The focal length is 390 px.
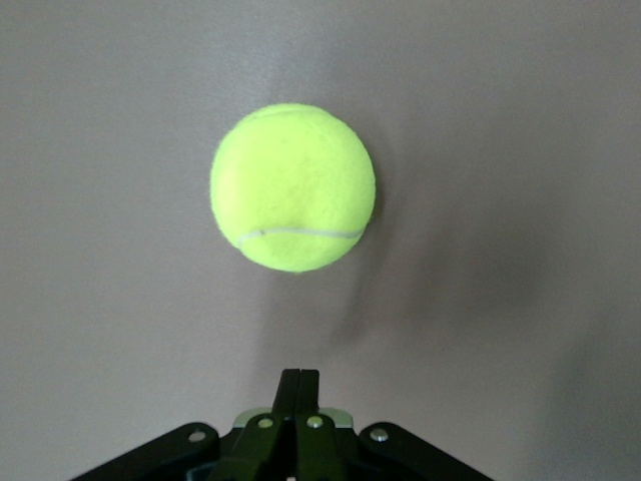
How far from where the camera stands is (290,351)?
19.4cm

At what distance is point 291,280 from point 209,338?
53 millimetres

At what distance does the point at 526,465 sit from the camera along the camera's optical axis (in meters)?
0.214

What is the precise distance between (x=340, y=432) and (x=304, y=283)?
0.252ft

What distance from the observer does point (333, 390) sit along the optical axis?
0.201 metres

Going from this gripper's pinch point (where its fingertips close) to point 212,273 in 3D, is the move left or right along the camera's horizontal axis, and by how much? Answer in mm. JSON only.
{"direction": "left", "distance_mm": 42}

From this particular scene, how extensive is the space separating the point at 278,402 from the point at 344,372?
2.80 inches

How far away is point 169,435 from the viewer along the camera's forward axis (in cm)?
11.1

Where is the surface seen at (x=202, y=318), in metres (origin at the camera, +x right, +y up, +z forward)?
(-0.059, -0.036, 0.191)

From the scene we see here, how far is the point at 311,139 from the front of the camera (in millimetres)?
126

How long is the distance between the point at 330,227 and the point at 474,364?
121 millimetres

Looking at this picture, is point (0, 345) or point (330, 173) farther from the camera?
point (0, 345)

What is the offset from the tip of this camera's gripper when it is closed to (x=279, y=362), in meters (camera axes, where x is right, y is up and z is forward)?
(-0.012, 0.003, 0.032)

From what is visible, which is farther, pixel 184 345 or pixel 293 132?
pixel 184 345

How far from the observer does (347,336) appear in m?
0.193

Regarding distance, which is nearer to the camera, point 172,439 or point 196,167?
point 172,439

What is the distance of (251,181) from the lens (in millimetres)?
127

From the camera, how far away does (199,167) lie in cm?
16.9

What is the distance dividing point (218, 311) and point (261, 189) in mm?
85

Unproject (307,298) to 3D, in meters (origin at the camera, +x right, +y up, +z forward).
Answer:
(-0.007, -0.026, 0.186)

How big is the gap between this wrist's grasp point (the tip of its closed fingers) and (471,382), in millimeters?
95

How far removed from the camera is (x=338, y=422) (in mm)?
127

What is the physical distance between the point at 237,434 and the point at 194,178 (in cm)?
10.6

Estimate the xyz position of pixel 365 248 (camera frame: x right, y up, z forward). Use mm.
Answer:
(19, -1, 180)

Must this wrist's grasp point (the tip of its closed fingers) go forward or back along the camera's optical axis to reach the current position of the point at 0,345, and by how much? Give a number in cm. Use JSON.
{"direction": "forward", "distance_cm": 3.6}
